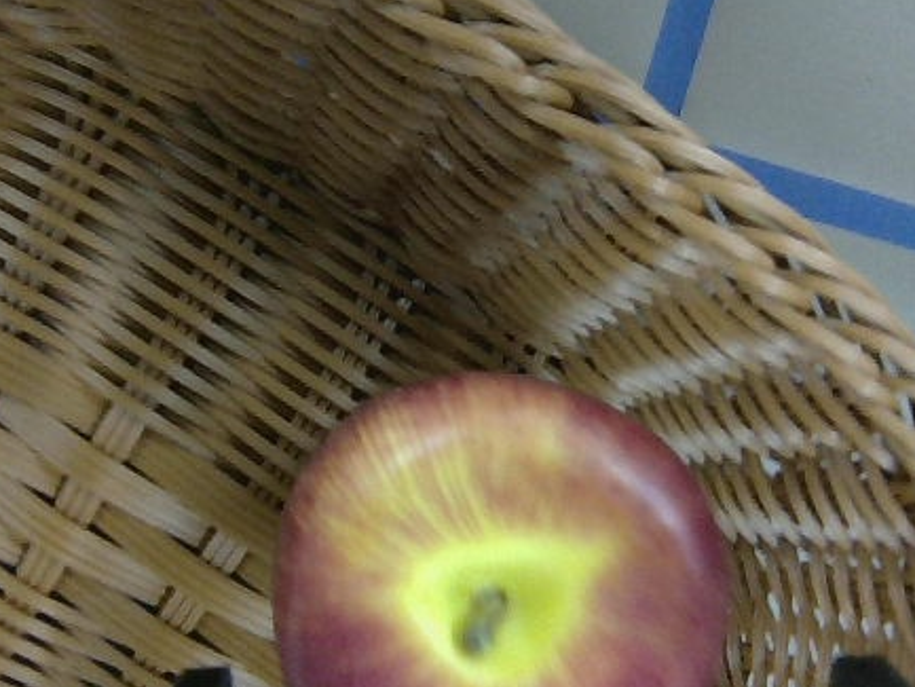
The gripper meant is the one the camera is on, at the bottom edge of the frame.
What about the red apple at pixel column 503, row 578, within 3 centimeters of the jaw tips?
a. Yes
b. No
a. Yes
